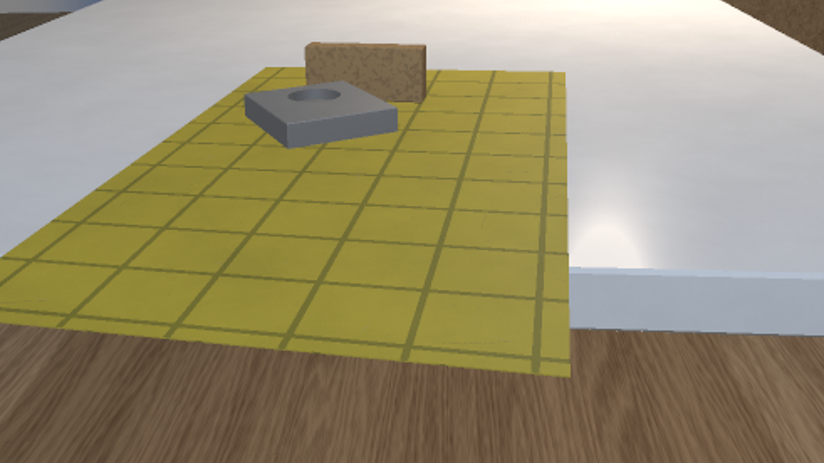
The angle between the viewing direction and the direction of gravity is 67 degrees.
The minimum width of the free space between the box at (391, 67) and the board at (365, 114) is 0.4 centimeters.
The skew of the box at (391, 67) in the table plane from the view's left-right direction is 12 degrees.
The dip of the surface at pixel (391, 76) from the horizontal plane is 90 degrees.
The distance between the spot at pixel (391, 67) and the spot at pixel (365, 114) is 8.5 centimeters.
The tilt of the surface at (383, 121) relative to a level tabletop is 90 degrees.
